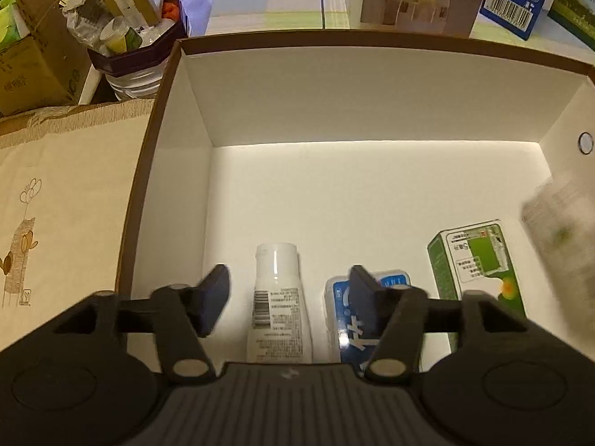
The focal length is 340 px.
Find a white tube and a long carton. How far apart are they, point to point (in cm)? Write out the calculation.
White tube: pixel (279, 301), depth ~ 20.5 cm
Long carton: pixel (570, 238), depth ~ 19.1 cm
Difference in the image plane ~ 22.6 cm
Depth difference = 20.5 - 19.1 = 1.4 cm
Straight-line distance = sqrt(difference in the image plane**2 + depth difference**2) = sqrt(22.6**2 + 1.4**2) = 22.6 cm
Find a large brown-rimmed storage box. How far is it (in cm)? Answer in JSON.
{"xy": [155, 157], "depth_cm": 16.2}
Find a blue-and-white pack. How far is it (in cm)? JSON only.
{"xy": [344, 330], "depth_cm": 18.7}
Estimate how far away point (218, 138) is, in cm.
27.8
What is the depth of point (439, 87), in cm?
22.8
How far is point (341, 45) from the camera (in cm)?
19.9
